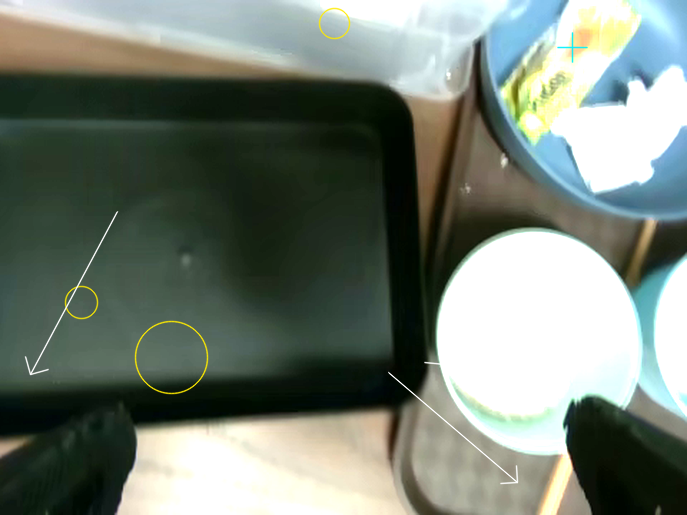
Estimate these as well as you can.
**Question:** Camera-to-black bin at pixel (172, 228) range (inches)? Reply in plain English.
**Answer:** The distance from the camera to the black bin at pixel (172, 228) is 11 in.

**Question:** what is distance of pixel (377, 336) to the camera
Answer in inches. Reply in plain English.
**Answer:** The distance between the lens and pixel (377, 336) is 11 in.

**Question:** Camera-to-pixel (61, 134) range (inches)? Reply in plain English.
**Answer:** In camera coordinates, pixel (61, 134) has a depth of 11 in.

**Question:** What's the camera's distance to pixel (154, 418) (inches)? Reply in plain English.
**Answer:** Pixel (154, 418) lies at roughly 10 in from the camera.

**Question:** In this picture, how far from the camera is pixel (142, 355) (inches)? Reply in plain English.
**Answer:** By my estimate, pixel (142, 355) is 11 in from the camera.

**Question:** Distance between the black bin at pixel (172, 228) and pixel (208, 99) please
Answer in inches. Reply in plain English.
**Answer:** The vector from the black bin at pixel (172, 228) to pixel (208, 99) has a length of 3 in.

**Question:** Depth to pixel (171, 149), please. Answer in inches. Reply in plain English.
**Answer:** Relative to the camera, pixel (171, 149) sits at a depth of 11 in.

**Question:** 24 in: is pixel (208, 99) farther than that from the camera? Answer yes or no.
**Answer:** no

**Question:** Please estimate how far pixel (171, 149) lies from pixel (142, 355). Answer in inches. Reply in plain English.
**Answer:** Pixel (171, 149) and pixel (142, 355) sit about 5 in from each other.

